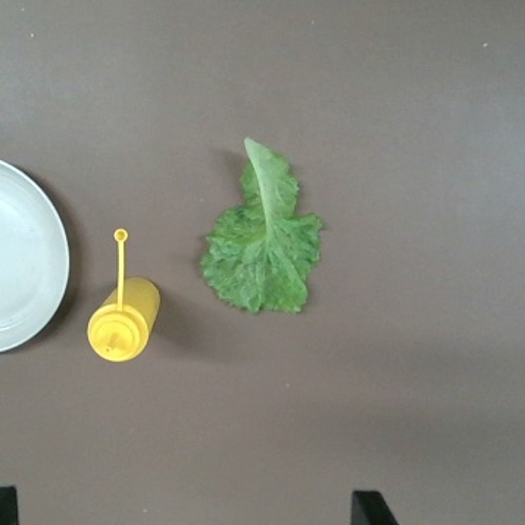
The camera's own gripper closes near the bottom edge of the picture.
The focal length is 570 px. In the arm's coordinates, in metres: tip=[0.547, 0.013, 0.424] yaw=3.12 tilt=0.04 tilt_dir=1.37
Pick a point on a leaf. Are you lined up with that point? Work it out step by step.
Leaf: pixel (261, 256)
Going straight down, the gripper lands at: (215, 290)
Error right in the picture ≈ 0.045 m
Error up in the picture ≈ 0.036 m
Picture right, in the arm's axes = (cos(yaw), sin(yaw)) = (cos(3.12), sin(3.12)) = (-1.000, 0.022)
Picture up, in the arm's axes = (-sin(yaw), cos(yaw)) = (-0.022, -1.000)
Move = error right × picture right + error up × picture up = 0.045 × (-1.000, 0.022) + 0.036 × (-0.022, -1.000) = (-0.046, -0.035) m
New position = tip + move = (0.547, 0.013) + (-0.046, -0.035) = (0.501, -0.022) m
Length of the move = √((-0.046)² + (-0.035)²) = 0.058 m
Lined up (within 0.02 m)? 0.058 ≥ 0.02, so no
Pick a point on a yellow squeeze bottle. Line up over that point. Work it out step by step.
Yellow squeeze bottle: pixel (121, 324)
Going straight down, the gripper lands at: (215, 290)
Error right in the picture ≈ -0.070 m
Error up in the picture ≈ -0.004 m
Picture right, in the arm's axes = (cos(yaw), sin(yaw)) = (cos(3.12), sin(3.12)) = (-1.000, 0.022)
Picture up, in the arm's axes = (-sin(yaw), cos(yaw)) = (-0.022, -1.000)
Move = error right × picture right + error up × picture up = -0.070 × (-1.000, 0.022) + (-0.004) × (-0.022, -1.000) = (0.070, 0.002) m
New position = tip + move = (0.547, 0.013) + (0.070, 0.002) = (0.617, 0.015) m
Length of the move = √(0.070² + 0.002²) = 0.070 m
Lined up to begin with (within 0.02 m)? 0.070 ≥ 0.02, so no
